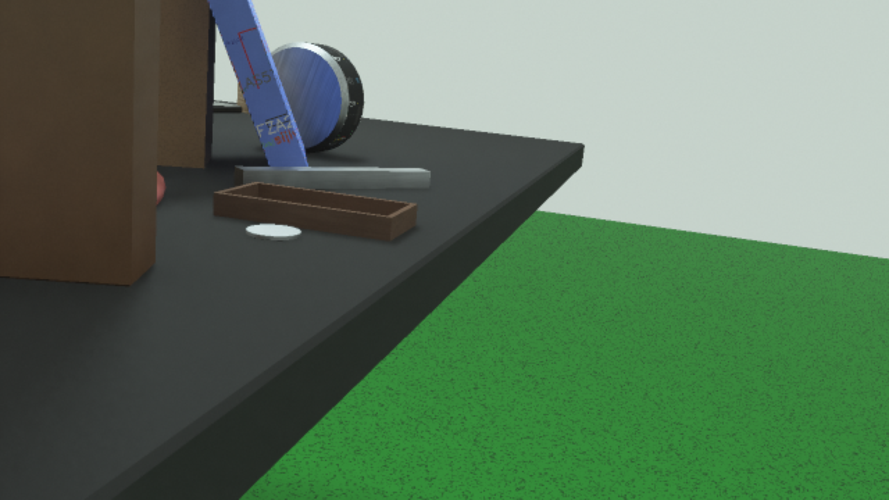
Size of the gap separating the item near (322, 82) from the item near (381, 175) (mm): 111mm
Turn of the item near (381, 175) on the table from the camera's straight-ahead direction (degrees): 54°
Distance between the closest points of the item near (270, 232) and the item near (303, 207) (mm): 8mm
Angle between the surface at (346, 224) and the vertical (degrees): 0°
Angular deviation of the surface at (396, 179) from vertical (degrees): 0°
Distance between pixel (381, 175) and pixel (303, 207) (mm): 142mm
